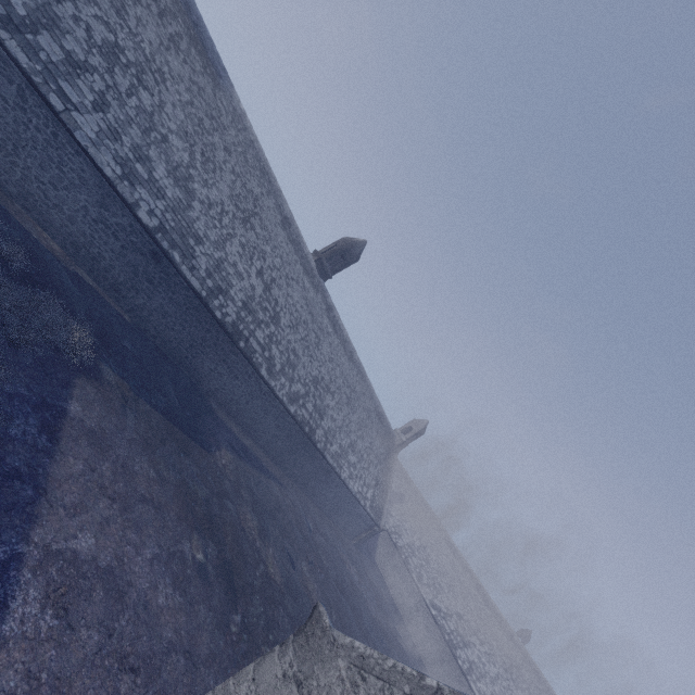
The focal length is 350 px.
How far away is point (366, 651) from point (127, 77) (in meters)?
18.1

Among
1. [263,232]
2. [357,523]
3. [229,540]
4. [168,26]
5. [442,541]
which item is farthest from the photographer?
[442,541]

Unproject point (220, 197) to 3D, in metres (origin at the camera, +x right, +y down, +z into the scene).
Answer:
(-5.89, -7.00, 16.17)

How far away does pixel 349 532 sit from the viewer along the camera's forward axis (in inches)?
1262

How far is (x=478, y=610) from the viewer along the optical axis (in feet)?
123

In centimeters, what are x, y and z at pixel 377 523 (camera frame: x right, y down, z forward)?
(284, 1679, 3306)

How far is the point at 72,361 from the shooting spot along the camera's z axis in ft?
30.1

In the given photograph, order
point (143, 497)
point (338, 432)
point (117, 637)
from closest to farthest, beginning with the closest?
point (117, 637) < point (143, 497) < point (338, 432)

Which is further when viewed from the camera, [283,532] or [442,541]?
[442,541]

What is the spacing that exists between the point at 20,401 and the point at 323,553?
1939cm

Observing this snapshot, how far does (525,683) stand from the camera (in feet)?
107

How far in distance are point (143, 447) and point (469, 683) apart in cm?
3739

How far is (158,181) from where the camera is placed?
43.8ft

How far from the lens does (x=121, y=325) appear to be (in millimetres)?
13375

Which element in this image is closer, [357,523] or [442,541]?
[357,523]

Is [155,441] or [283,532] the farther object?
[283,532]

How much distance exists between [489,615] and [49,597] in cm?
4518

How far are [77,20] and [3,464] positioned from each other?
44.3 feet

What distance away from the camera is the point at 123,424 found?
1002 cm

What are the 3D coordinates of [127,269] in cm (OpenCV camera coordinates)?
(-858, -303, 1355)

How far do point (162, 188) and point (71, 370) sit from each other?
805cm

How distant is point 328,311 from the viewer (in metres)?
25.8

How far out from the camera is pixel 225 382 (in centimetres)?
1809
